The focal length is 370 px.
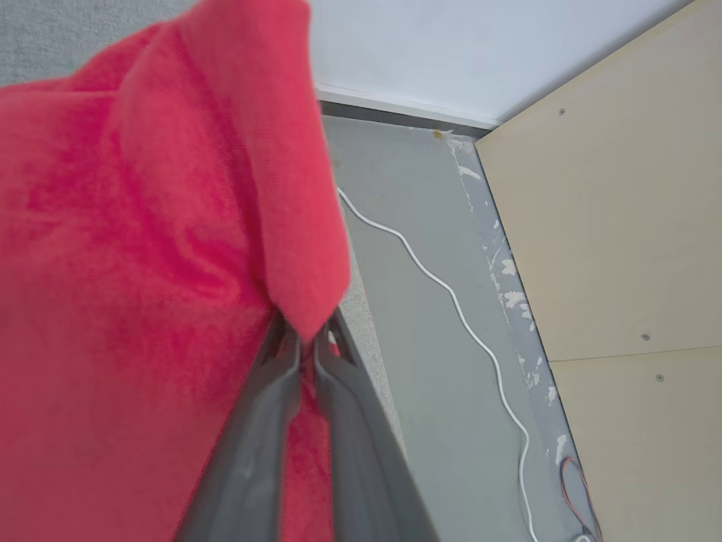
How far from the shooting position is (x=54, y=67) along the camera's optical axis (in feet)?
0.531

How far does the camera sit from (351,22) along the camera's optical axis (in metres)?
0.538

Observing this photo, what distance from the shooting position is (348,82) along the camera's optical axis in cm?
64.6

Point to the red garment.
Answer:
(25,263)

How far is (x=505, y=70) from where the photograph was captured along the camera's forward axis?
2.388 feet

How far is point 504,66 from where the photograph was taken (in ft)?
2.348

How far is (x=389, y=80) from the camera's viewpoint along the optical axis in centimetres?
67.4

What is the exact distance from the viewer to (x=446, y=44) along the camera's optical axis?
2.064ft

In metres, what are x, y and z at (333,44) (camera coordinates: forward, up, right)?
(0.563, 0.337, -0.042)

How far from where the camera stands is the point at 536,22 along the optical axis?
0.634 meters

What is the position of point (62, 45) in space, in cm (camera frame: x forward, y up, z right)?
(16.8, 11.3, -14.7)
